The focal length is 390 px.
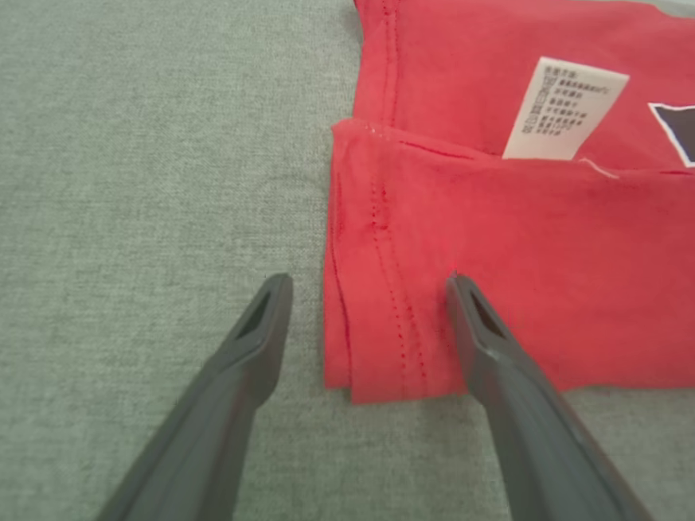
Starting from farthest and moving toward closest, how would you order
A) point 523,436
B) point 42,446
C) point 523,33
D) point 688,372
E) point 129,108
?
1. point 523,33
2. point 129,108
3. point 688,372
4. point 42,446
5. point 523,436

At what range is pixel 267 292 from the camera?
96 millimetres

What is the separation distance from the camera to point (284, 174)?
137mm

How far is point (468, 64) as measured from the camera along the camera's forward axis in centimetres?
17.5

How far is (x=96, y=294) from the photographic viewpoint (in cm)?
11.0

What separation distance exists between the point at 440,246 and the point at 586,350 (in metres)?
0.052

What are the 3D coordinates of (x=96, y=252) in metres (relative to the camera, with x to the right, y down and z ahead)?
(-0.074, -0.002, 0.116)

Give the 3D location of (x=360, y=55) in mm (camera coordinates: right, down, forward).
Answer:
(7, -95, 182)

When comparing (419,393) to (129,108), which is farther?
(129,108)

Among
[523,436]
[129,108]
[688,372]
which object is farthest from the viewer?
[129,108]

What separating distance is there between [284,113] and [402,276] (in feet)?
0.274

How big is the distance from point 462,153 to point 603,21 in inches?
5.81

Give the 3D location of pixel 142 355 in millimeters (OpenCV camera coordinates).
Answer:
(-54, 25, 103)

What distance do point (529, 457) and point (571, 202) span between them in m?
0.103

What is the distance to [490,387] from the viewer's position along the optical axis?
3.05 inches

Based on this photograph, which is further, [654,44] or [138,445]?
[654,44]

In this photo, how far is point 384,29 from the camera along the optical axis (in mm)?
179

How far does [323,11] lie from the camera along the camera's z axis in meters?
0.204

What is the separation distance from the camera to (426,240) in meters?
0.123

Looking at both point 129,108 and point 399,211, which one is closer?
point 399,211

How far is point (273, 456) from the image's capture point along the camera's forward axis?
94 mm

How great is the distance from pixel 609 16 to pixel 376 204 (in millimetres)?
196

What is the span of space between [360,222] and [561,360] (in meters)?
0.072
